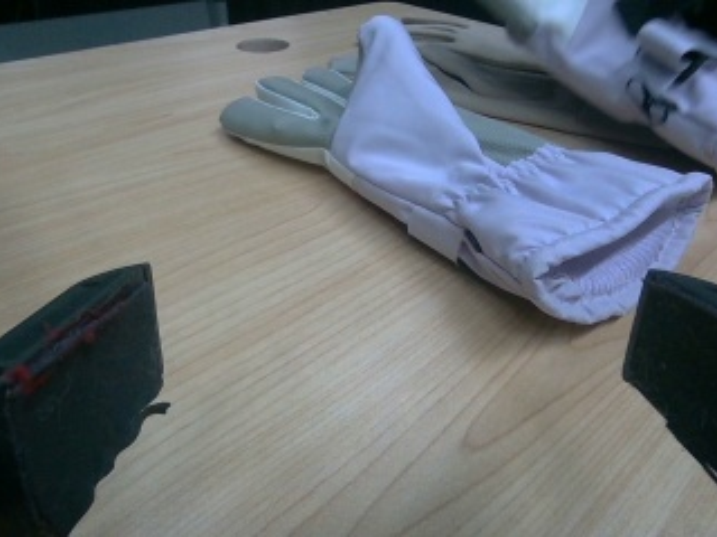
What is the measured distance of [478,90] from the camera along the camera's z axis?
361mm

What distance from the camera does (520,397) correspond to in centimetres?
15.4

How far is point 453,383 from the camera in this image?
0.157 m

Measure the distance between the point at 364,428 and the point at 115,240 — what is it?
141 millimetres

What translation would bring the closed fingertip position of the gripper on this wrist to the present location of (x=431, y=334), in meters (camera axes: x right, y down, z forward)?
(0.019, 0.016, 0.060)

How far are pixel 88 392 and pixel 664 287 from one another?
9.0cm

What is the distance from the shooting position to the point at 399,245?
0.216 metres

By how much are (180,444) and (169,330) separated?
47 mm

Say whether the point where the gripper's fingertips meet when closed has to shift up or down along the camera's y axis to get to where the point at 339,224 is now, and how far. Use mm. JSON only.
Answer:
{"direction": "up", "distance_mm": 28}

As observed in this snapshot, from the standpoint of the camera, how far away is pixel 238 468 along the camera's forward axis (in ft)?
0.432

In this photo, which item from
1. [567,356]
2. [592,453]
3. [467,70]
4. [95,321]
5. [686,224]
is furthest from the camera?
[467,70]

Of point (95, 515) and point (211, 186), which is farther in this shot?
point (211, 186)

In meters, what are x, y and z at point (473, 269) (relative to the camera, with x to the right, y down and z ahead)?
(0.045, 0.000, 0.192)

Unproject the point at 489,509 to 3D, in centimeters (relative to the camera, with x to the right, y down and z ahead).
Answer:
(3.4, 6.2, 12.6)

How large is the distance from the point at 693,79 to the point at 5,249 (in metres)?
0.342

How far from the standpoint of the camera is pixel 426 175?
20.8cm

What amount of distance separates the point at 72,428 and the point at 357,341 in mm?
114

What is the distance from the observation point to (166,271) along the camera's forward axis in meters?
0.196

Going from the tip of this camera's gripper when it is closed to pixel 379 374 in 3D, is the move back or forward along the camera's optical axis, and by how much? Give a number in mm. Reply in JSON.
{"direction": "forward", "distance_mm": 45}

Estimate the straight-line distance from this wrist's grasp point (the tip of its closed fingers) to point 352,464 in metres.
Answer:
0.052

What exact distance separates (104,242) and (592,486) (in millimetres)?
203

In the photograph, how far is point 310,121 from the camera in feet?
0.835

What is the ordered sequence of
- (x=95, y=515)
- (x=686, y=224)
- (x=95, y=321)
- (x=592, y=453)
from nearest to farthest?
1. (x=95, y=321)
2. (x=95, y=515)
3. (x=592, y=453)
4. (x=686, y=224)

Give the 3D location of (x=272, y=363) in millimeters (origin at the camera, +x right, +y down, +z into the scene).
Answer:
(-29, 32, 161)

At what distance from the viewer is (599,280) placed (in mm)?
177

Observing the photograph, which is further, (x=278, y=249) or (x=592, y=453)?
(x=278, y=249)

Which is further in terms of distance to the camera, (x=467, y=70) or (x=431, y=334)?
(x=467, y=70)
